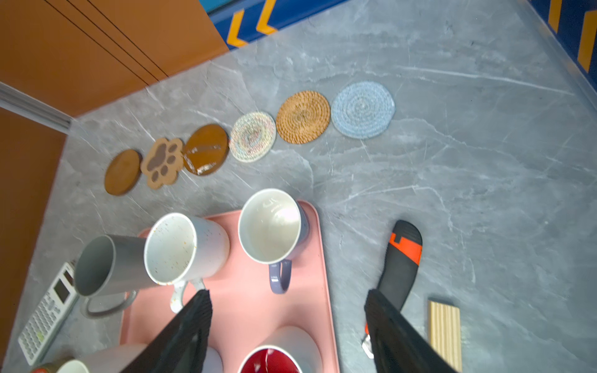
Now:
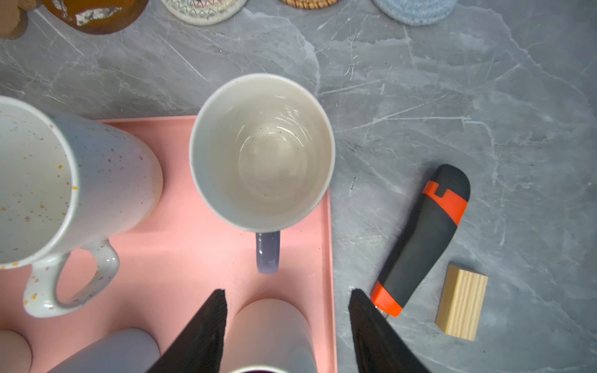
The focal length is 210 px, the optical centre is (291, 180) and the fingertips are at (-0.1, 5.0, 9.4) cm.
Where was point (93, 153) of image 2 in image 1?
[201, 232]
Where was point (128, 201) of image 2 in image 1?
[212, 256]
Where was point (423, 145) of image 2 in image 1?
[387, 209]
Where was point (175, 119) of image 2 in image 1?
[236, 212]
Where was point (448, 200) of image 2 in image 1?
[404, 246]
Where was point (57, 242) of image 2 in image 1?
[185, 273]
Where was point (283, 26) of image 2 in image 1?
[291, 154]
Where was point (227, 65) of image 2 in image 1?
[263, 179]
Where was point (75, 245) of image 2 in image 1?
[191, 277]
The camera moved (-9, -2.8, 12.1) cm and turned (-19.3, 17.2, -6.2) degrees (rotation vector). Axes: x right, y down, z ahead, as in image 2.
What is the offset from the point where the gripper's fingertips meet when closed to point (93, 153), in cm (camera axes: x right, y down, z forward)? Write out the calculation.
In image 1: (201, 232)
Lens distortion: small
Without the rotation = (201, 232) rotated by (19.3, -17.2, 6.2) degrees = (113, 147)
Disparity in x = 113 - 93 = 20 px
Pixels from centre = 113 - 291 = -178 px
Depth = (focal length * move right - pixels from centre * move ahead) / disparity = (210 * (-9) - (-178) * 12.1) / 20 = (-1890 - (-2153.8)) / 20 = 263.8 / 20 = 13.2 cm
Right of the camera = (x - centre x) * depth / focal length = (93 - 291) * 13.2 / 210 = -12.4 cm
Down from the camera = (y - centre y) * depth / focal length = (153 - 180) * 13.2 / 210 = -1.7 cm
Offset = (right, down, depth) - fingertips = (-12.4, -1.7, 13.2) - (-0.1, 5.0, 9.4) = (-12.3, -6.7, 3.8) cm
Between the fingers? no
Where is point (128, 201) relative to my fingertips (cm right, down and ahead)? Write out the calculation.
In image 1: (212, 256)
Lens distortion: small, but non-square pixels can throw off triangulation
Depth by eye: about 15.3 cm
Right of the camera = (x - centre x) * depth / focal length = (128 - 291) * 15.3 / 210 = -11.9 cm
Down from the camera = (y - centre y) * depth / focal length = (201 - 180) * 15.3 / 210 = 1.5 cm
Offset = (right, down, depth) - fingertips = (-11.9, 1.5, 15.3) - (-0.1, 5.0, 9.4) = (-11.8, -3.5, 5.9) cm
Between the fingers? no
